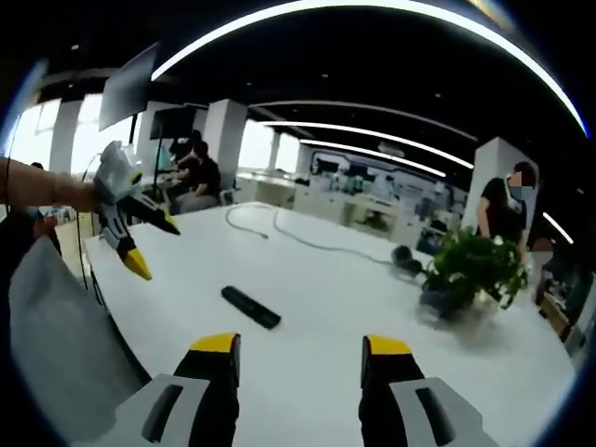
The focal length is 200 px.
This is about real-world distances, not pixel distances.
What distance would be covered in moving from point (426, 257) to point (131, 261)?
1175 mm

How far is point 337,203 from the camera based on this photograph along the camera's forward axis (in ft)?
8.96

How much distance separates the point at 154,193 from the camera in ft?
4.97

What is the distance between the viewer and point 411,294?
537mm

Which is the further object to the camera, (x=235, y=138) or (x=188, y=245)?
(x=235, y=138)

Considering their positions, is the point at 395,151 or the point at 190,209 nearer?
the point at 190,209

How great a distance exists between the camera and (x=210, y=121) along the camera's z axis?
2983mm

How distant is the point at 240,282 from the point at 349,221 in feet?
9.36

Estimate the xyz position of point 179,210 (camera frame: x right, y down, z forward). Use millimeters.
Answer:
(-1209, -281, 1724)

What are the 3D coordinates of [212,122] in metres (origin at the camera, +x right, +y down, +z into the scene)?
(-1.610, -2.184, 2.978)

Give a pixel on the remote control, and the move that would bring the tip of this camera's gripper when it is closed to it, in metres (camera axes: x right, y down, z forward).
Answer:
[249, 305], offset (-0.112, 0.081, 0.248)

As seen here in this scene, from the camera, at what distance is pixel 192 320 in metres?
0.31

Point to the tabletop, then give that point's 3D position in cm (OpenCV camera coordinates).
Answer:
(335,279), at (10.9, 12.1, 56.3)

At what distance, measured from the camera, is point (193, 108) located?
133.1cm

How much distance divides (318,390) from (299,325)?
0.486 ft

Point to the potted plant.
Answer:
(470, 270)

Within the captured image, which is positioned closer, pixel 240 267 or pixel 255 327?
pixel 255 327

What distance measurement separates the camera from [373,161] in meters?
4.44

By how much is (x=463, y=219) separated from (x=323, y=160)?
11.813ft

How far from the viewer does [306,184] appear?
3.16 m
